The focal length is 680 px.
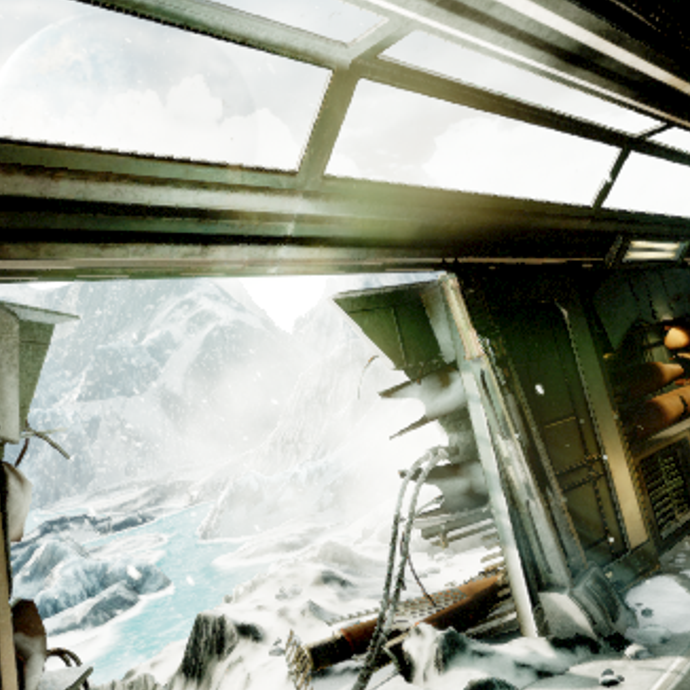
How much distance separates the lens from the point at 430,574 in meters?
8.74

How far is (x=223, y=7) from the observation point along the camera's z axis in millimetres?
2671

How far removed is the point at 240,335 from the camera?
5485 centimetres

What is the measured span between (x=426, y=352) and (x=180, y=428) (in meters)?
45.1

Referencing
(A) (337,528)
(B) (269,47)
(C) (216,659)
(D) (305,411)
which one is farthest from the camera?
(D) (305,411)

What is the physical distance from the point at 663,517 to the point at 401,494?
10.6ft

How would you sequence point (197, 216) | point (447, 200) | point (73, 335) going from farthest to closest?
point (73, 335), point (447, 200), point (197, 216)

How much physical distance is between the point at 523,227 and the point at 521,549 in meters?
2.44

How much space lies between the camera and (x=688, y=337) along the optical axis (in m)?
8.20

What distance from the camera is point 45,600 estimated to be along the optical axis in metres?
14.0

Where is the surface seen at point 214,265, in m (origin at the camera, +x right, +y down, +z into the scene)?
(-0.70, -0.44, 3.58)

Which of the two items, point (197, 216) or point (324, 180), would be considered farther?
point (324, 180)

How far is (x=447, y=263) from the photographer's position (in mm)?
5000

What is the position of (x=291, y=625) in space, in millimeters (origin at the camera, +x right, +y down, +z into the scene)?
(-537, 2624, 6989)

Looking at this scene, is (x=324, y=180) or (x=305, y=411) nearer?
(x=324, y=180)

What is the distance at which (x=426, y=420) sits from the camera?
5546 millimetres

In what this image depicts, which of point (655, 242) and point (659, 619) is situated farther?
point (655, 242)

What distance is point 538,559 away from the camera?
5.11 meters

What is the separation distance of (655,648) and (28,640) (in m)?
3.78

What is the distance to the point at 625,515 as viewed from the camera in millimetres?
6049

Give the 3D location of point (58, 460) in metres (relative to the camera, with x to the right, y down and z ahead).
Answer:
(-18.18, 6.95, 43.85)

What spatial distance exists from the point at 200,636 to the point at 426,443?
12380 mm

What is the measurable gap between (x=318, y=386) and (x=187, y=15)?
2689 centimetres
